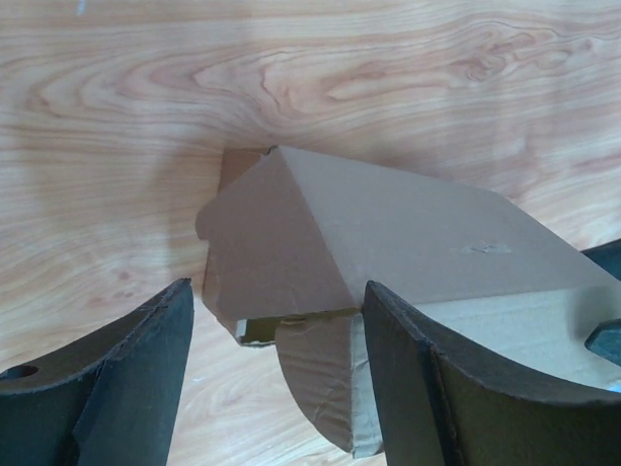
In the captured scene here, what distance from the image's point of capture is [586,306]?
0.688 feet

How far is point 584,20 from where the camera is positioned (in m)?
0.390

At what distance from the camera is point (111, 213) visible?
215 mm

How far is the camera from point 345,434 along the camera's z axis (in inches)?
5.98

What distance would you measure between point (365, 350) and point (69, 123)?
0.164 meters

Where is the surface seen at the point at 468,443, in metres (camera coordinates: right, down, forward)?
(0.024, 0.032, 0.068)

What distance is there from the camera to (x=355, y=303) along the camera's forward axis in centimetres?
15.0

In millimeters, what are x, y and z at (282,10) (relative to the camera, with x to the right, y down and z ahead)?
(-16, -121, 238)

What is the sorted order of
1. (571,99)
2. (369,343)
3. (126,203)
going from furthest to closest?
(571,99), (126,203), (369,343)

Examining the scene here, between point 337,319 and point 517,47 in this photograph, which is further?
point 517,47

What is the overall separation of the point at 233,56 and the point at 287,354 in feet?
0.510

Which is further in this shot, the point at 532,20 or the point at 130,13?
the point at 532,20

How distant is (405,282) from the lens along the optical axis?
16.7cm

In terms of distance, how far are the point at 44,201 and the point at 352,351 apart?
156 mm

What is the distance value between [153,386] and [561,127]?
43.4 centimetres

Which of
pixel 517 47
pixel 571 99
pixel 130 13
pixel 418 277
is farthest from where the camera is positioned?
pixel 571 99

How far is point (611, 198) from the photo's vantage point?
1.653 ft

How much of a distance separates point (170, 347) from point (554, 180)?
424 millimetres

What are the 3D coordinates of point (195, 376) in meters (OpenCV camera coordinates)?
(-0.072, 0.089, 0.266)

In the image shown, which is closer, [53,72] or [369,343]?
[369,343]

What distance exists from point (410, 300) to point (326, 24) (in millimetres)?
176

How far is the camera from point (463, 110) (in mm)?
337

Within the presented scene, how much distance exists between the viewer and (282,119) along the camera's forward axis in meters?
0.254
